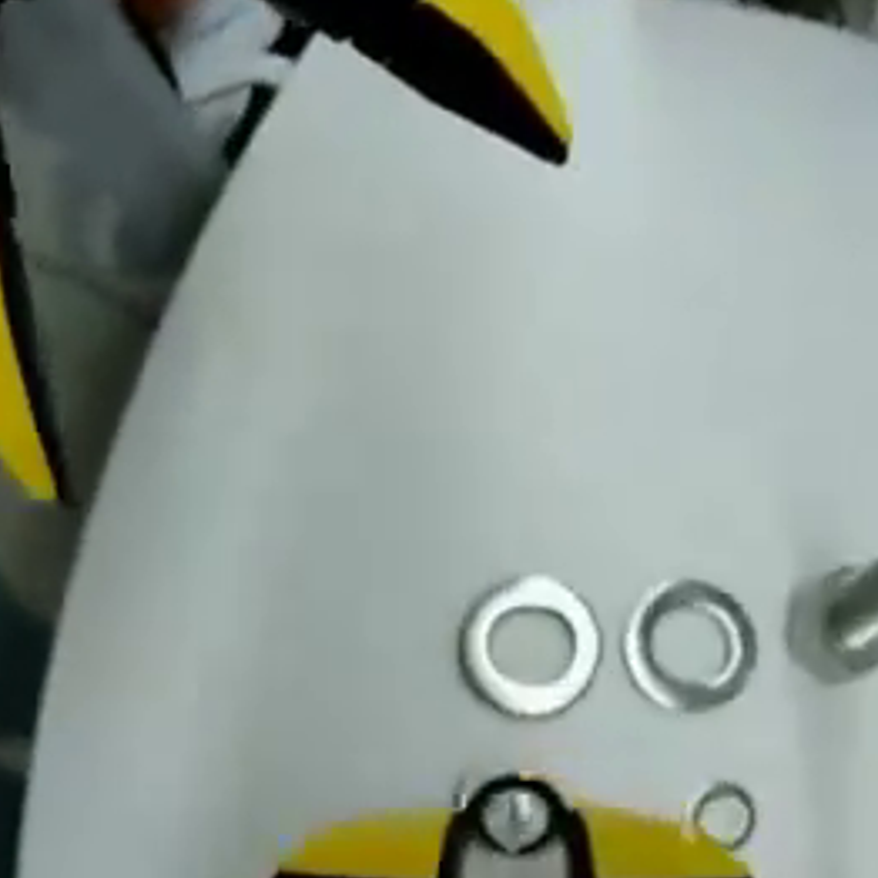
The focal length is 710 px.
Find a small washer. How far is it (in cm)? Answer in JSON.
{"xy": [537, 594], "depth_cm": 18.0}
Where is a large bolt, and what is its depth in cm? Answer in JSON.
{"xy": [849, 618], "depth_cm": 15.6}
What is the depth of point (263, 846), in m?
0.150
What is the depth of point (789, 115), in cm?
29.5
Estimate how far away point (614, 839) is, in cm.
9.7
